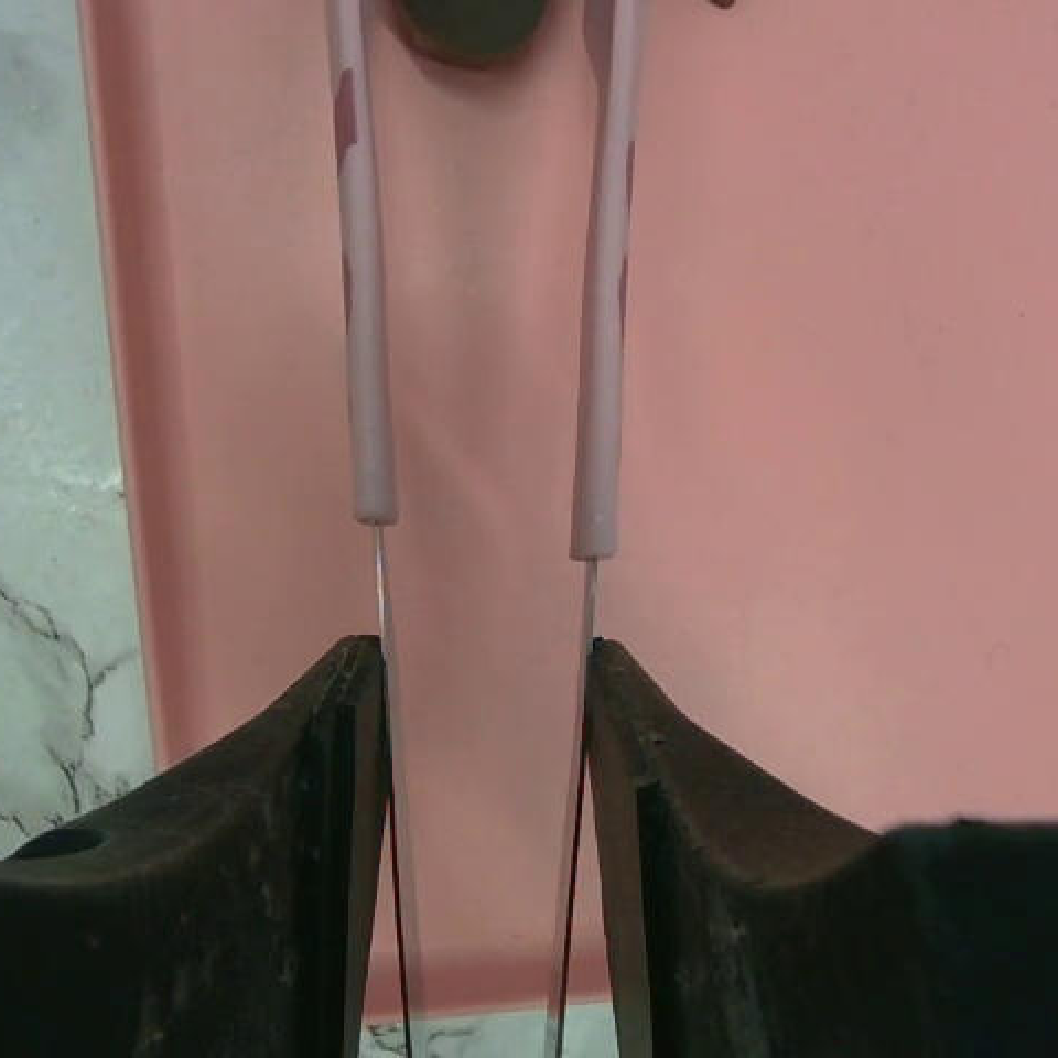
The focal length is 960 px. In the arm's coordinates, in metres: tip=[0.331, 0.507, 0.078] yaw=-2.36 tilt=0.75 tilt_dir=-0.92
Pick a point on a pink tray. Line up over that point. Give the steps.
Pink tray: pixel (926, 203)
Going straight down, the gripper lands at: (468, 593)
Error right in the image ≈ 0.097 m
Error up in the image ≈ 0.079 m
Image right, in the arm's axes = (cos(yaw), sin(yaw)) = (cos(-2.36), sin(-2.36)) = (-0.710, -0.704)
Image up, in the arm's axes = (-sin(yaw), cos(yaw)) = (0.704, -0.710)
Move = error right × image right + error up × image up = 0.097 × (-0.710, -0.704) + 0.079 × (0.704, -0.710) = (-0.013, -0.124) m
Goal = tip + move = (0.331, 0.507) + (-0.013, -0.124) = (0.318, 0.383) m
Length of the move = √((-0.013)² + (-0.124)²) = 0.125 m
Already lined up (within 0.02 m)? 0.125 ≥ 0.02, so no
